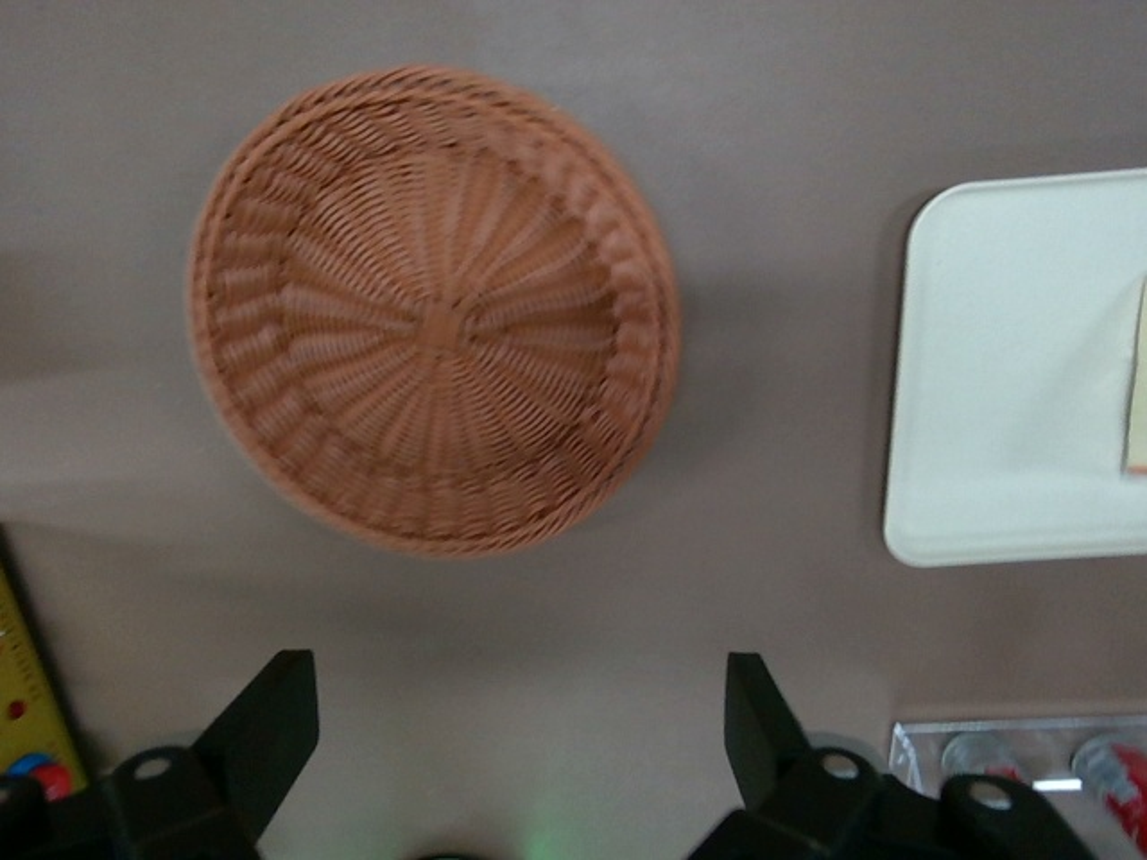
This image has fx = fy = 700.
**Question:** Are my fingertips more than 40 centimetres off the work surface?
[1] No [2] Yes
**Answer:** 1

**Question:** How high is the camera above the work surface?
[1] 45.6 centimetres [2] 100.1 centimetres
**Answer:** 1

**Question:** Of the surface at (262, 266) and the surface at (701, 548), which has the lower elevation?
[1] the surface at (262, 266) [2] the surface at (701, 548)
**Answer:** 2

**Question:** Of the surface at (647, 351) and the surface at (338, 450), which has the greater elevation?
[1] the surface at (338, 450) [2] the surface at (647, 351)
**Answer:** 2

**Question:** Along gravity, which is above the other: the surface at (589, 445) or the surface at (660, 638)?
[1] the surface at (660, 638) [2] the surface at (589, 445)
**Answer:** 2

